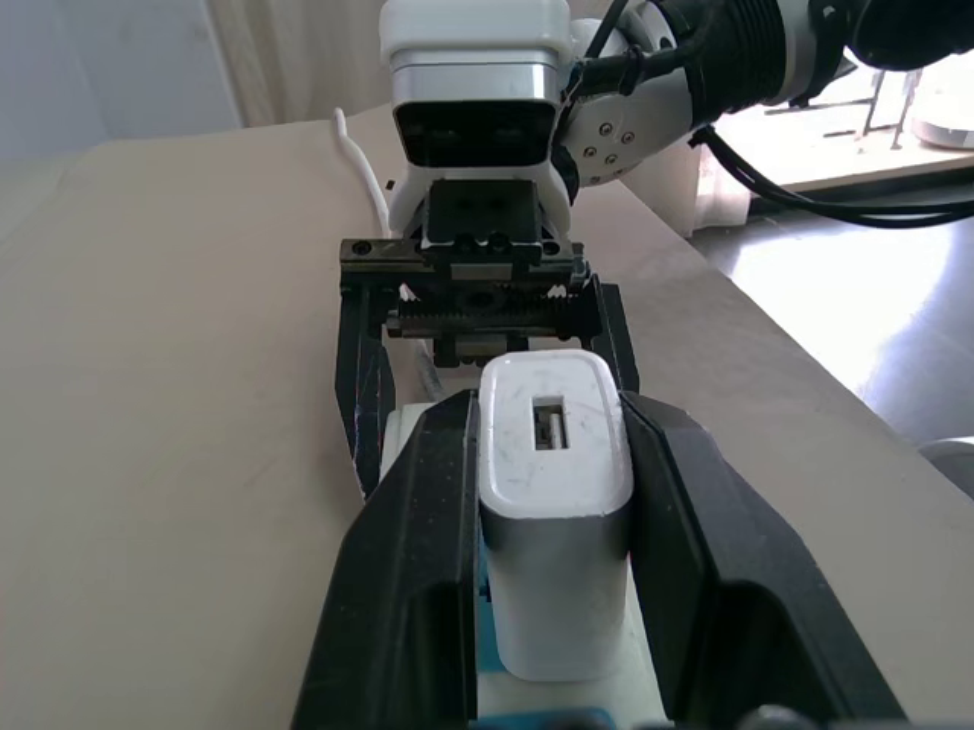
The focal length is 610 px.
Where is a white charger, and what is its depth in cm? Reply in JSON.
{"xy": [554, 533], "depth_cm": 8.4}
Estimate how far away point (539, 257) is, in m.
0.18
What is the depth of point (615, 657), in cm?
10.9
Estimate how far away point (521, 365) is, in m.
0.11
